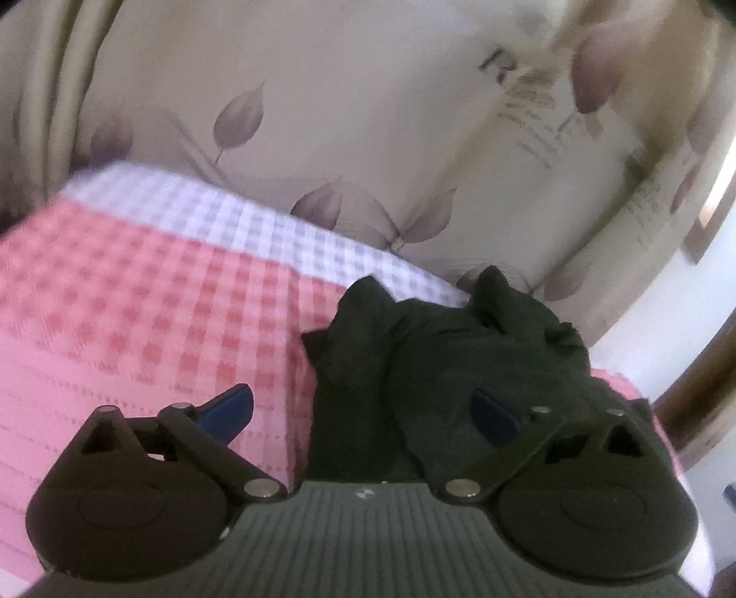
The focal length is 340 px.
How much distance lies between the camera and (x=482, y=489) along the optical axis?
5.9 cm

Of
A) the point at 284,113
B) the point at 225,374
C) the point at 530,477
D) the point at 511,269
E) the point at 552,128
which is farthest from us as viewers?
the point at 511,269

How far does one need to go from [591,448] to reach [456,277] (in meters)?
0.420

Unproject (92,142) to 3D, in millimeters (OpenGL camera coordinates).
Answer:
(-315, 192, -271)

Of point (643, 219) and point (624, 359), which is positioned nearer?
point (643, 219)

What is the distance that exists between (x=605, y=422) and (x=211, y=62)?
423mm

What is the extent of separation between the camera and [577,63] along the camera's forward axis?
23.0 centimetres

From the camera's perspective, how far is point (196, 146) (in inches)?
13.63

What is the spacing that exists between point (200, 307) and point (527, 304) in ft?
1.210

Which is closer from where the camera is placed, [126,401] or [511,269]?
[126,401]

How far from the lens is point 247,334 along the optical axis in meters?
0.243

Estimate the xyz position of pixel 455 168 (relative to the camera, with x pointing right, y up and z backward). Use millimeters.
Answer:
(105, 160, -361)

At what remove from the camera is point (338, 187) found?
397 mm

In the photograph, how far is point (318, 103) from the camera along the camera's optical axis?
330mm

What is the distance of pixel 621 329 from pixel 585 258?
0.934 feet

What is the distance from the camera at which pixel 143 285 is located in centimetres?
22.1

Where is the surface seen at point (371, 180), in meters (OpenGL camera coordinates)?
(0.010, 0.152, -0.392)

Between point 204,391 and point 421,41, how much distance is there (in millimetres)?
385

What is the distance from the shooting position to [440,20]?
0.266m

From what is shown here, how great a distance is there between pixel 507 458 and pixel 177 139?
43.6 cm

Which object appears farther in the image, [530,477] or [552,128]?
[552,128]

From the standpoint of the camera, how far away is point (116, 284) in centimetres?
20.8

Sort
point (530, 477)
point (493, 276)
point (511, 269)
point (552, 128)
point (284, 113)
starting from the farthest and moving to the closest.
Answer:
point (511, 269) → point (493, 276) → point (284, 113) → point (552, 128) → point (530, 477)
